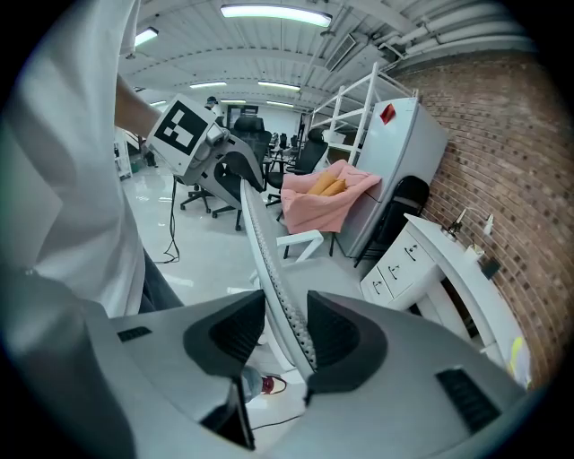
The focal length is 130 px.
> What's the range from the camera to point (175, 212)? Use metres.
1.47 m.
> distance point (334, 187) and point (183, 197)
Use metres.
2.12 m.
> Give the depth of point (210, 116) relative to the camera. Use metres.
0.13 m.
> Camera-to-point (221, 119) range? Use metres.
1.36 m.
> How much is the distance from point (221, 119) to point (175, 212)? Use metres.
1.33 m.
> Quick one: depth of point (318, 177)? Use metres.
1.39 m.
